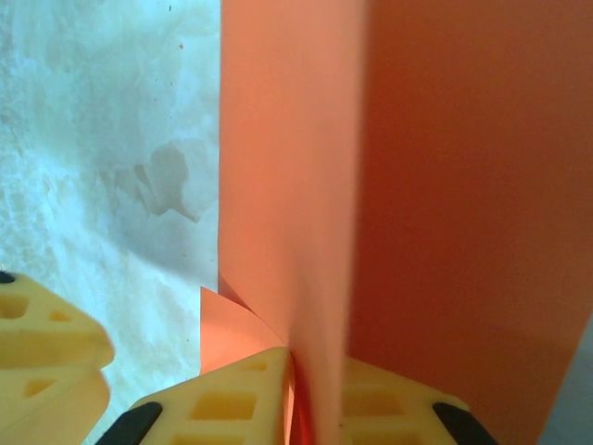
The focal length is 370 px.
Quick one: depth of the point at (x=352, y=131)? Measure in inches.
3.0 inches
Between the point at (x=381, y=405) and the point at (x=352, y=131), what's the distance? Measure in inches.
2.1 inches
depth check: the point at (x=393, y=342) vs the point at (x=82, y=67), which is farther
the point at (x=82, y=67)
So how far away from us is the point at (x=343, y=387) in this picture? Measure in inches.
2.7 inches
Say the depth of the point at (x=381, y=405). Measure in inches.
2.7 inches
